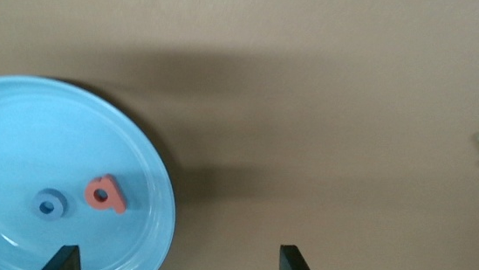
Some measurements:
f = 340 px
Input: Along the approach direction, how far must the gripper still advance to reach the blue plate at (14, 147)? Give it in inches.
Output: Approximately 3.4 in
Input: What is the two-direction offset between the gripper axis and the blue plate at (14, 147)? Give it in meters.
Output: 0.128 m left, 0.038 m up
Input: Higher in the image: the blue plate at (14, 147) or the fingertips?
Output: The blue plate at (14, 147)
